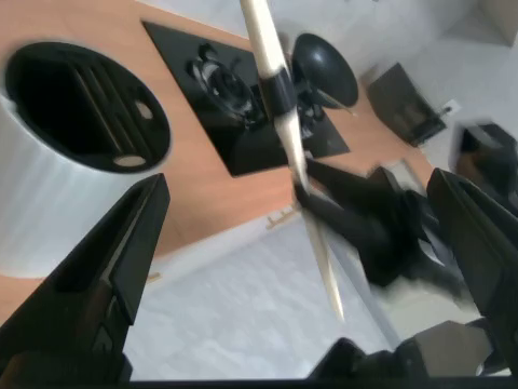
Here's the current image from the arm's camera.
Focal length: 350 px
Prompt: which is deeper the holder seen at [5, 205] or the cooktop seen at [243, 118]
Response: The cooktop.

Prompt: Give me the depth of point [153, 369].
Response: 123.3 centimeters.

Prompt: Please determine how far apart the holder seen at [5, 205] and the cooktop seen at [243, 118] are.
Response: 64.9 centimeters.

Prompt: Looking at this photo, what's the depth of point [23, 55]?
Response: 27.3 centimeters.

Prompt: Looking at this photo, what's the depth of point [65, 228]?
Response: 34.1 centimeters.

